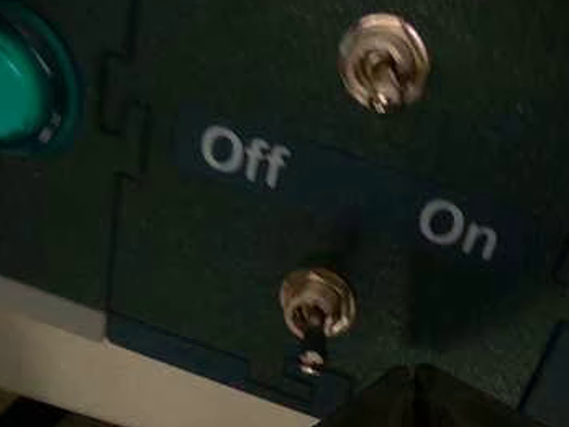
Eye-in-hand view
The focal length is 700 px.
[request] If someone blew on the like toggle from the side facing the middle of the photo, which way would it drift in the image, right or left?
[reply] Right
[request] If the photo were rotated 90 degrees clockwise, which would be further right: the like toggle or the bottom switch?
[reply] The like toggle
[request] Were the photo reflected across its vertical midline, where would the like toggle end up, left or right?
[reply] Left
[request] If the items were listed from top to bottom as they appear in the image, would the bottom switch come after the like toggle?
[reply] Yes
